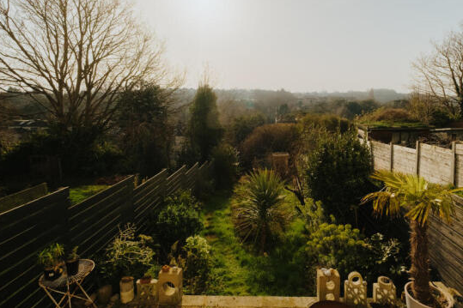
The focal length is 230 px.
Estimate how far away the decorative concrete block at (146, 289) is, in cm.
358.1
